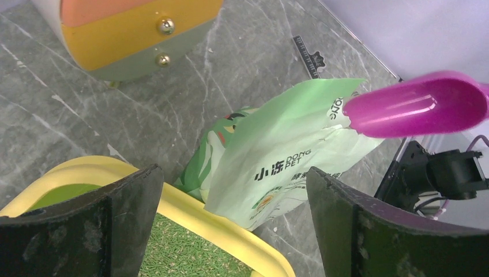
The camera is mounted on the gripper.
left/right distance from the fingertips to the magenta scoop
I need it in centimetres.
Right by 18.3 centimetres.

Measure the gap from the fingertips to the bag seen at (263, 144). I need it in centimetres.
5.2 centimetres.

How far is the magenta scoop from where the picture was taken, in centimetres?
23.1 centimetres.

